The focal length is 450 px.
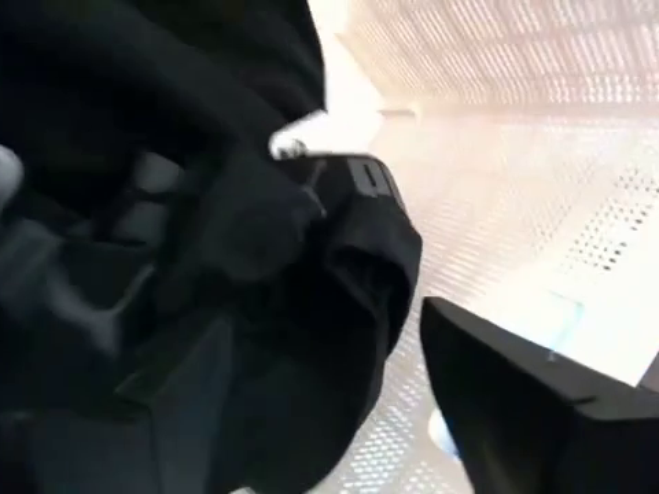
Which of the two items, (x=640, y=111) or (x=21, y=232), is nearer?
(x=21, y=232)

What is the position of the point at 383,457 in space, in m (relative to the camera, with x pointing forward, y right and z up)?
(0.201, 0.024, -0.094)

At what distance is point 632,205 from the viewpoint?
0.672ft

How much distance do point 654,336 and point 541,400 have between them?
0.490 ft

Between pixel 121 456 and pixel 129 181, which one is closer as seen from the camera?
pixel 121 456

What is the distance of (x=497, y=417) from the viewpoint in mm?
77

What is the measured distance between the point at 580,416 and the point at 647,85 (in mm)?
193

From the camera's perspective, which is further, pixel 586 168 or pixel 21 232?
pixel 586 168

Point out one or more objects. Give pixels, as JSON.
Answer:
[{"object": "black garment", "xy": [302, 247]}]

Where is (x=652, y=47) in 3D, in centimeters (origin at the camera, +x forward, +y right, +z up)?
(18.3, 12.4, 7.7)

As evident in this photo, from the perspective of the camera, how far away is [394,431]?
20.4 centimetres

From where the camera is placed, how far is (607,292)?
19.6cm

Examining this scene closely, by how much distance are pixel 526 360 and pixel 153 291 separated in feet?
0.296

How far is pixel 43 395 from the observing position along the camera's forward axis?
101 millimetres

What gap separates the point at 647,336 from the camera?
18.4 cm

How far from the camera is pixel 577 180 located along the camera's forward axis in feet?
0.727

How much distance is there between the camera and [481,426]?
0.082 metres

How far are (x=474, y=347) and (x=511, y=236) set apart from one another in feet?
0.515
